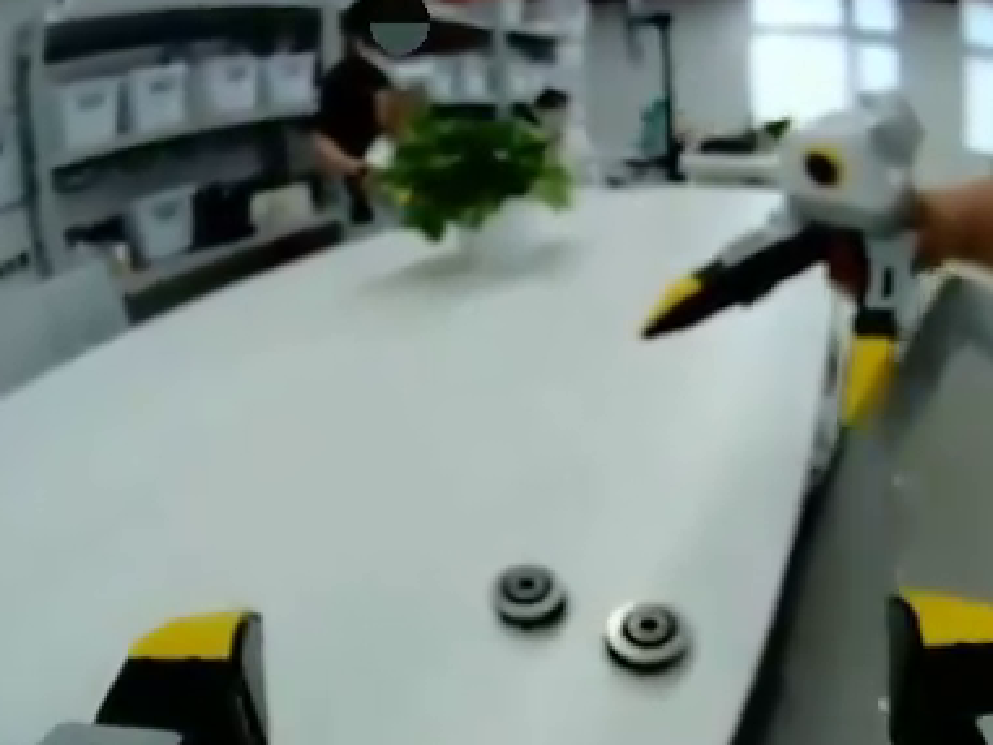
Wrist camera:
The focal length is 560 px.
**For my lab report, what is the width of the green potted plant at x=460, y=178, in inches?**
Roughly 11.4 in.

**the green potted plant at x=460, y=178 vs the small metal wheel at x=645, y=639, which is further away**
Farther: the green potted plant

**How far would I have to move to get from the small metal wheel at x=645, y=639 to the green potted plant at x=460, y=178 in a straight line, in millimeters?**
Somewhere around 803 mm.

